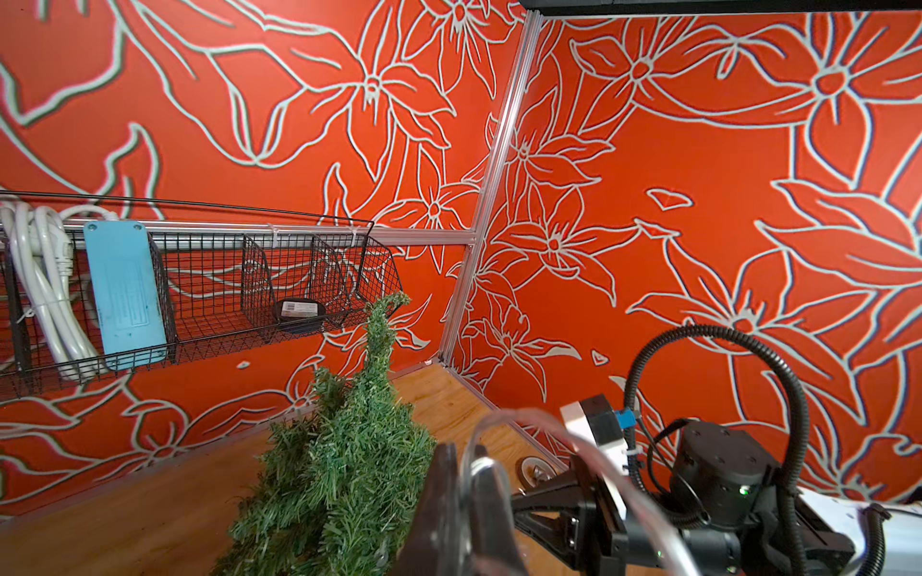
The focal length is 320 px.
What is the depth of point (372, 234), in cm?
69.6
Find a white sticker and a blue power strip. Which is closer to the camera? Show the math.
White sticker: at (293, 308), depth ≈ 54.6 cm
Blue power strip: at (116, 241), depth ≈ 36.9 cm
Depths: 36.9 < 54.6
Closer to the camera: blue power strip
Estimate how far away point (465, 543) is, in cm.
6.9
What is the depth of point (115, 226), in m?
0.371
